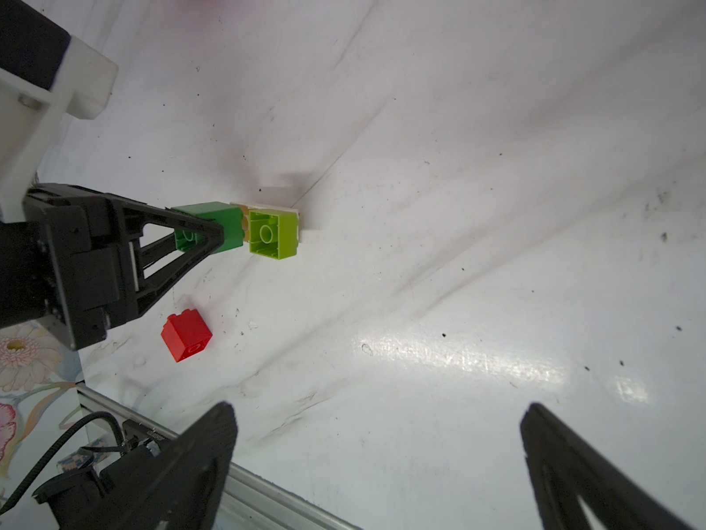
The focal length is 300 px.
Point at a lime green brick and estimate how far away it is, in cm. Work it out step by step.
Position in the image: (273, 225)
Edges: (272, 258), (273, 209)
Span in the image = sqrt((273 - 272)^2 + (258 - 209)^2) = 49 px
Real span ≈ 3.5 cm
Distance from the camera = focal length * real span / span in the image = 300 * 3.5 / 49 = 21.4 cm
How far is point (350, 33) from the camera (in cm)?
20.9
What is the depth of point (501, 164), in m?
0.179
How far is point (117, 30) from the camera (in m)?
0.339
